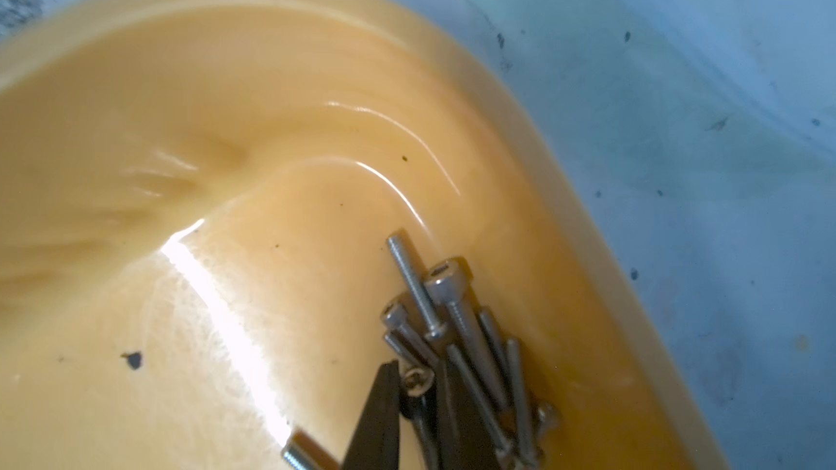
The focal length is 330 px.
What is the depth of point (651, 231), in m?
0.120
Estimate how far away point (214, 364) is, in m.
0.104
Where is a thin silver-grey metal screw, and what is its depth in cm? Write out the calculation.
Location: (436, 325)
Opposite edges: (394, 233), (440, 337)
Size in the image = sqrt((440 - 394)**2 + (337 - 233)**2) = 114 px
Physical size ~ 3.5 cm
Depth = focal length * physical size / size in the image = 330 * 3.5 / 114 = 10.1 cm
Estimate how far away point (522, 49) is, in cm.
11.8
